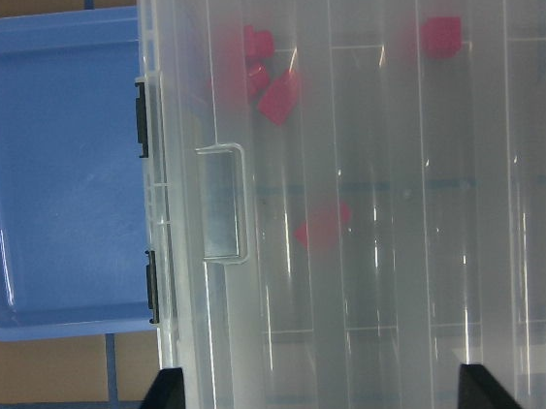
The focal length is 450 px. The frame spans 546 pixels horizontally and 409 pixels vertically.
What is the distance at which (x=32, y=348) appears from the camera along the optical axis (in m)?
0.490

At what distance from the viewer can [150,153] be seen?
11.03 inches

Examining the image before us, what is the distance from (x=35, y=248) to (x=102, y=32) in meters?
0.237

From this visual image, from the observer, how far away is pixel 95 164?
0.481m

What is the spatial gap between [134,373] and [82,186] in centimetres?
20.9

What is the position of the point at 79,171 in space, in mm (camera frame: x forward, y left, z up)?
(481, 205, 35)

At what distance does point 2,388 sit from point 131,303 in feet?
0.571

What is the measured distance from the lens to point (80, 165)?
1.579 ft

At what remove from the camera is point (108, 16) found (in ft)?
1.483

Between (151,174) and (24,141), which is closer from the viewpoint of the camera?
(151,174)

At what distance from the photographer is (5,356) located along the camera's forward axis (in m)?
0.492

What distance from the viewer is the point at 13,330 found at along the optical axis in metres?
0.463

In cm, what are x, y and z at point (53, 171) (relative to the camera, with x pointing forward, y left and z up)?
(48.2, 23.2, 3.5)

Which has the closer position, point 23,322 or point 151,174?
point 151,174

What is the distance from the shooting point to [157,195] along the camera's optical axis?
0.914ft

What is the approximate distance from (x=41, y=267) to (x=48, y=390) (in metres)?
0.137

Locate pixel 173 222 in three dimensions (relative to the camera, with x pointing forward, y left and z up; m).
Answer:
(0.283, 0.063, -0.011)

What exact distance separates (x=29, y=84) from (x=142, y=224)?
187mm

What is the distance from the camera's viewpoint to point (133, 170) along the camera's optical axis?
47.9 cm

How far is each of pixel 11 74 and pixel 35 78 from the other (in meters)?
0.026
